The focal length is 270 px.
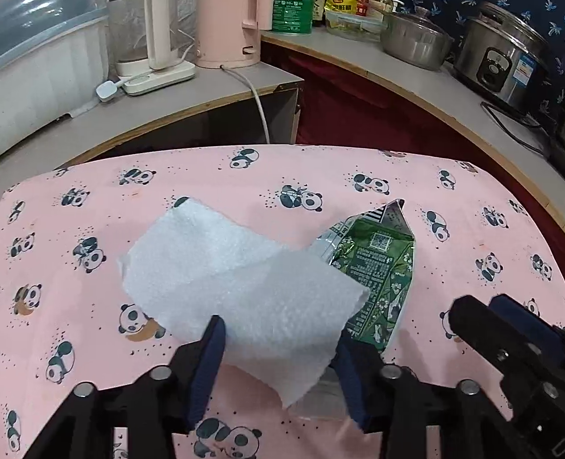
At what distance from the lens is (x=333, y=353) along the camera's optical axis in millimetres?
98

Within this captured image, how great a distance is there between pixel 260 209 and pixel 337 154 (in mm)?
110

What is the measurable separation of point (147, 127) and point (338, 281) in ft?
1.183

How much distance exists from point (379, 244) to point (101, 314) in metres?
0.194

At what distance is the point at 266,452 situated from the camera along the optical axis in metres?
0.108

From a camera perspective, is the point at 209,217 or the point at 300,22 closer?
the point at 209,217

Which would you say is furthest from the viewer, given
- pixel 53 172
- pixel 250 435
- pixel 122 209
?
pixel 53 172

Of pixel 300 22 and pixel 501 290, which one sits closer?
pixel 501 290

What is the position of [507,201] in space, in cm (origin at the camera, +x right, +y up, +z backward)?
(28.2, 4.1, -25.7)

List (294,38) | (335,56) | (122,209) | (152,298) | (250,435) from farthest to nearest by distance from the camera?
(294,38) → (335,56) → (122,209) → (152,298) → (250,435)

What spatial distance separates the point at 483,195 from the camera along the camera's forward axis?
10.10 inches

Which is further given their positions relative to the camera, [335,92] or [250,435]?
[335,92]

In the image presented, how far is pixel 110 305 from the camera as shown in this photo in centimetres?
15.3

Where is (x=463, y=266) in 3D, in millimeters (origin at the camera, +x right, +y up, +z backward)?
(155, -28, -195)

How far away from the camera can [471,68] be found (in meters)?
0.463

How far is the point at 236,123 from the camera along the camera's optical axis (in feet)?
1.669

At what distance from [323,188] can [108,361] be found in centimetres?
21.2

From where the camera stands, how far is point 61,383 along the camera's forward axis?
112 mm

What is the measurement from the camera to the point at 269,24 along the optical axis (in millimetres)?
415

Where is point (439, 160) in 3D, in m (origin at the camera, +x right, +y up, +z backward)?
(0.192, 0.088, -0.290)

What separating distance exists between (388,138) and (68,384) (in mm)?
584

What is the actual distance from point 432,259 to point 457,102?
15.12 inches

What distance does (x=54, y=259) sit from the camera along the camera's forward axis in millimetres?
168
